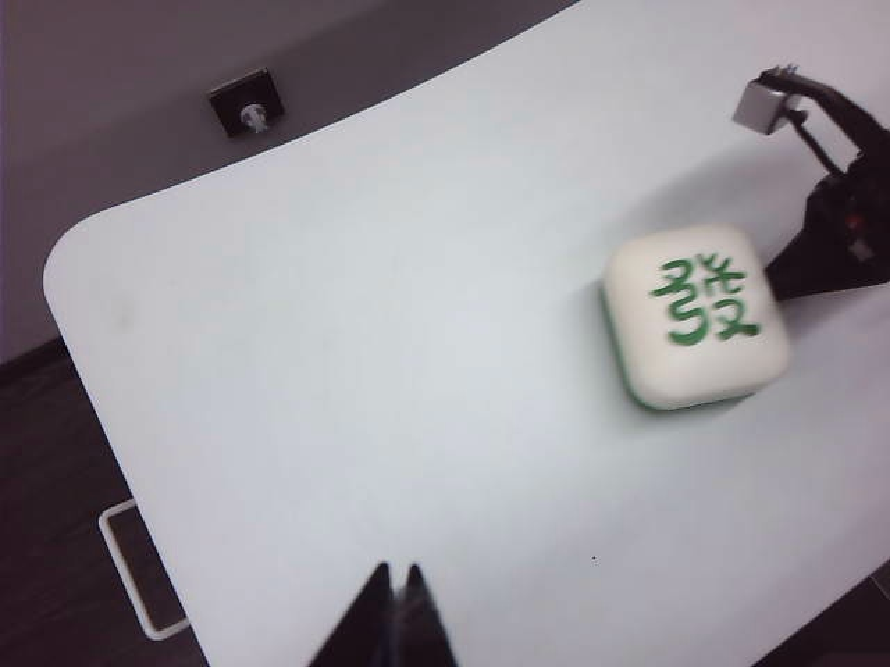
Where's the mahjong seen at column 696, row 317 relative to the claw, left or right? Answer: Right, judging by the image.
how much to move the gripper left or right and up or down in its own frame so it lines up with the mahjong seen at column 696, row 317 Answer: Move the gripper 14.1 cm right and 8.4 cm down.
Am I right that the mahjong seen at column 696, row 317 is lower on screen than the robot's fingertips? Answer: No.
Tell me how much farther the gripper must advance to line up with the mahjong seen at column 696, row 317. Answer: Approx. 25.3 cm.
